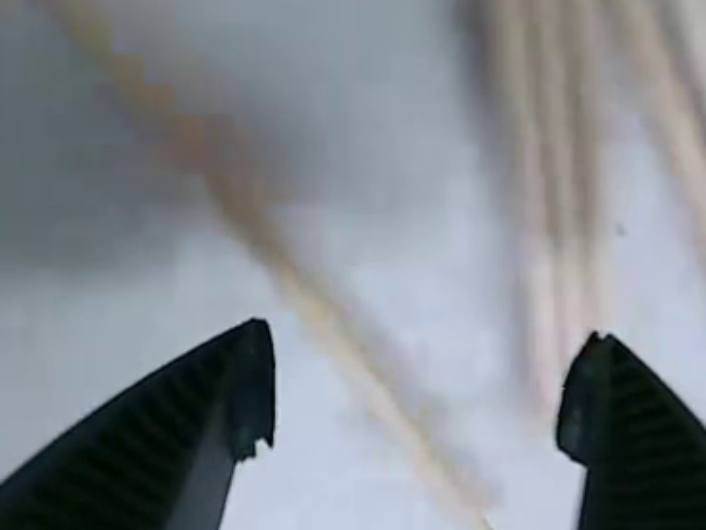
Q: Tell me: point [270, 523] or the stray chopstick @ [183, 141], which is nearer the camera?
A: the stray chopstick @ [183, 141]
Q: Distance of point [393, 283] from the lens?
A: ~15.9 centimetres
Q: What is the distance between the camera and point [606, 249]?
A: ~16.4 centimetres
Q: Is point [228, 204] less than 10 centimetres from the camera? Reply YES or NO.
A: NO
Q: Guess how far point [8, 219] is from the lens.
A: ~14.2 centimetres
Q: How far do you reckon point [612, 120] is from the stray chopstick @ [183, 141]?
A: ~7.6 centimetres
